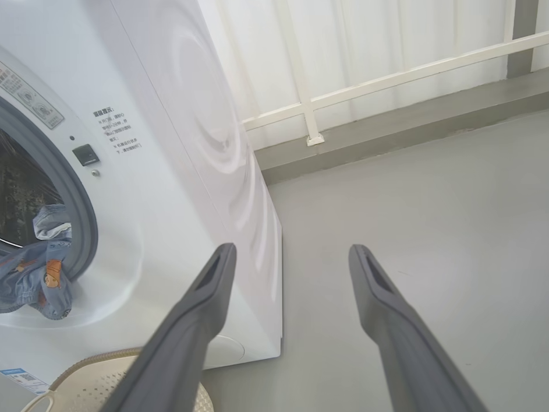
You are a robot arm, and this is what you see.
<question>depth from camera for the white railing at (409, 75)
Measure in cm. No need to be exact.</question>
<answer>114</answer>
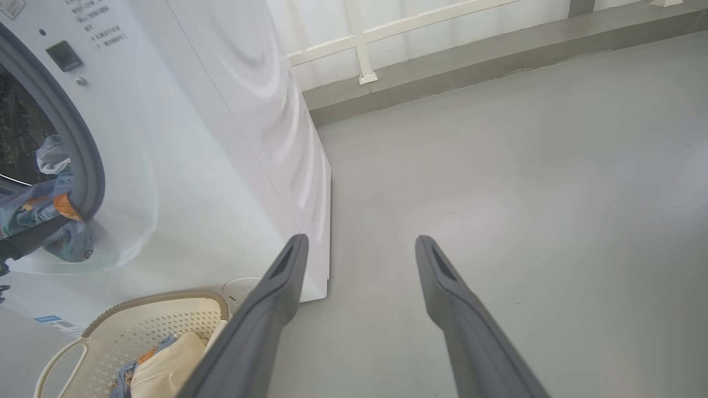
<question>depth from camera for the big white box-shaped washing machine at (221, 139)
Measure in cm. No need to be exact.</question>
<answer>29</answer>
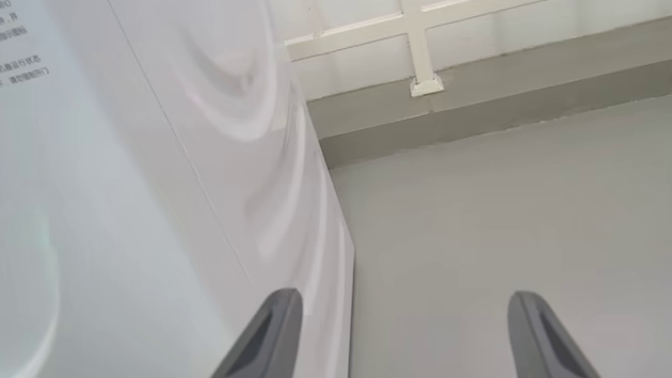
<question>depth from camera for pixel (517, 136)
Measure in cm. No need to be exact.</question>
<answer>108</answer>
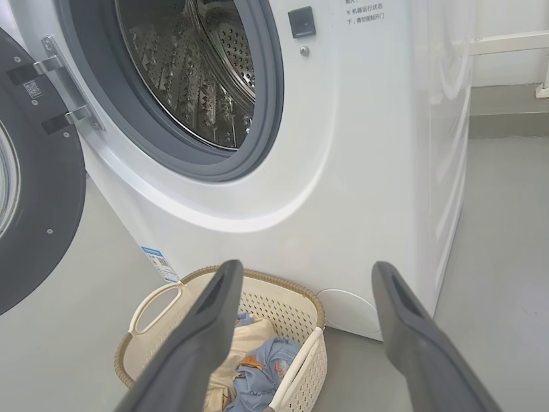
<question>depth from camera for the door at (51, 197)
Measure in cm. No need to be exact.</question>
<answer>54</answer>
